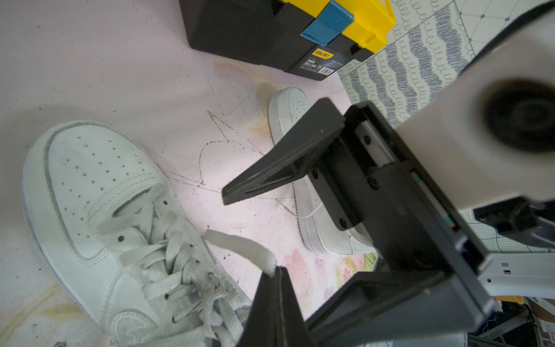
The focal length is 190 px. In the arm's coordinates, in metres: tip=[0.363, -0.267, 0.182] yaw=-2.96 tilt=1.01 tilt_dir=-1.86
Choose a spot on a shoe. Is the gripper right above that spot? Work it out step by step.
Shoe: pixel (324, 240)
Going straight down, the gripper lands at: (218, 269)
Offset right in the picture ≈ 0.188 m
Offset up in the picture ≈ 0.028 m
Picture right, in the arm's axes = (cos(yaw), sin(yaw)) = (cos(-2.96), sin(-2.96)) = (-0.984, -0.181)
Picture up, in the arm's axes = (-sin(yaw), cos(yaw)) = (0.181, -0.984)
Move = offset right · picture right + offset up · picture up = 0.188 · (-0.984, -0.181) + 0.028 · (0.181, -0.984) = (-0.180, -0.062) m
New position = tip + move = (0.363, -0.267) + (-0.180, -0.062) = (0.183, -0.329) m
Distance to move = √((-0.180)² + (-0.062)²) = 0.190 m
Lined up (within 0.02 m)? 0.190 ≥ 0.02, so no
